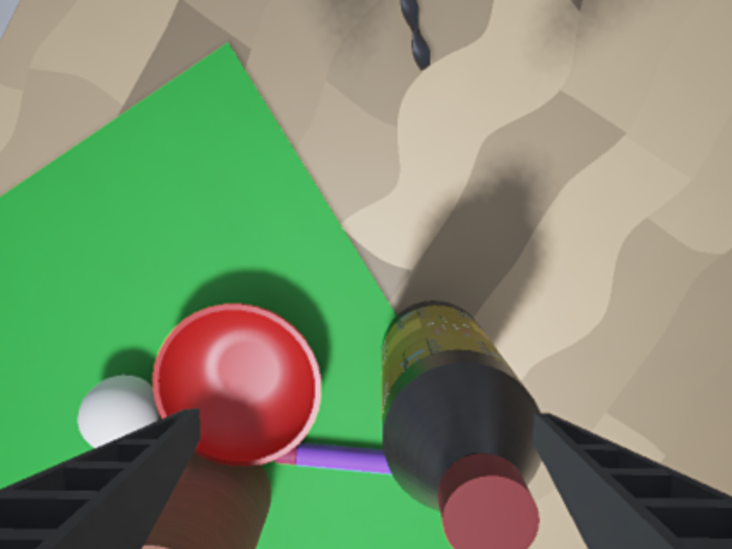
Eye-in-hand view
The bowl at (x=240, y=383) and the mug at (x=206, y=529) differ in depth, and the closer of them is the mug.
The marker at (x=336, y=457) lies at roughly 315mm from the camera.
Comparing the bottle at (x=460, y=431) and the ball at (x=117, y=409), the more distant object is the ball.
